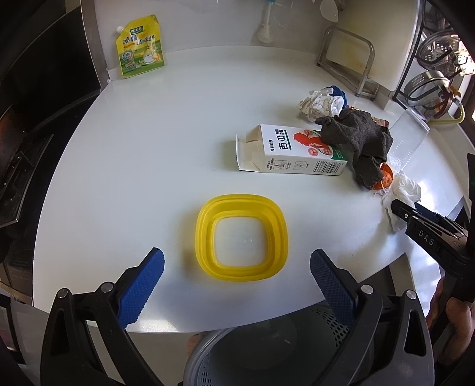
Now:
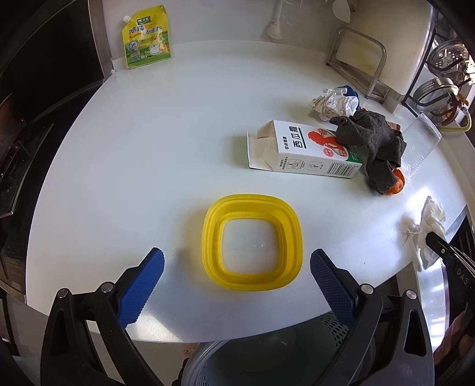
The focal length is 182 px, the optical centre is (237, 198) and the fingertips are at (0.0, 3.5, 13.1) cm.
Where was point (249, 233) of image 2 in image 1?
[240, 230]
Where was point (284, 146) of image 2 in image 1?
[270, 149]
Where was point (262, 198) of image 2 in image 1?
[250, 197]
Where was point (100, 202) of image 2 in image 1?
[102, 207]
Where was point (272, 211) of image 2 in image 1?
[260, 209]
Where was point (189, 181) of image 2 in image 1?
[184, 185]
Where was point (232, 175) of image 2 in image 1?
[223, 177]
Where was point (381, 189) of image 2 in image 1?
[368, 184]
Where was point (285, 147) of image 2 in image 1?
[271, 150]
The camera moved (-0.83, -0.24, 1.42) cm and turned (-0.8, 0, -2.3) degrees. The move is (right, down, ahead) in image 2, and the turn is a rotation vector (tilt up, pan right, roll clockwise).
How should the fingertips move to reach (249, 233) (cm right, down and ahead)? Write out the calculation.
Same point in image 1: (240, 230)
Lens distortion: small
Without the rotation = (240, 230) rotated by (0.8, 0, 2.3) degrees = (239, 227)
Disparity in x = 239 - 249 = -10 px
Pixels from centre = 239 - 237 = 2 px
Depth = (focal length * move right - pixels from centre * move ahead) / disparity = (182 * (-0.83) - 2 * 1.42) / (-10) = (-151.06 - 2.84) / (-10) = -153.9 / (-10) = 15.4 cm
Right of the camera = (x - centre x) * depth / focal length = (249 - 237) * 15.4 / 182 = 1.0 cm
Down from the camera = (y - centre y) * depth / focal length = (233 - 198) * 15.4 / 182 = 3.0 cm
From the fingertips = (right, down, depth) - fingertips = (1.0, 3.0, 15.4) - (0.0, 3.5, 13.1) = (1.0, -0.5, 2.3) cm
Between the fingers? no
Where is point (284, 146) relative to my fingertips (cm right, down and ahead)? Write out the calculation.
Same point in image 1: (270, 149)
Lens distortion: small
Without the rotation = (270, 149) rotated by (0.8, 0, 2.3) degrees = (272, 148)
Disparity in x = 272 - 284 = -12 px
Pixels from centre = 272 - 237 = 35 px
Depth = (focal length * move right - pixels from centre * move ahead) / disparity = (182 * (-0.83) - 35 * 1.42) / (-12) = (-151.06 - 49.7) / (-12) = -200.76 / (-12) = 16.7 cm
Right of the camera: about 4.6 cm
Down from the camera: about -5.0 cm
From the fingertips = (right, down, depth) - fingertips = (4.6, -5.0, 16.7) - (0.0, 3.5, 13.1) = (4.6, -8.5, 3.6) cm
Between the fingers? no
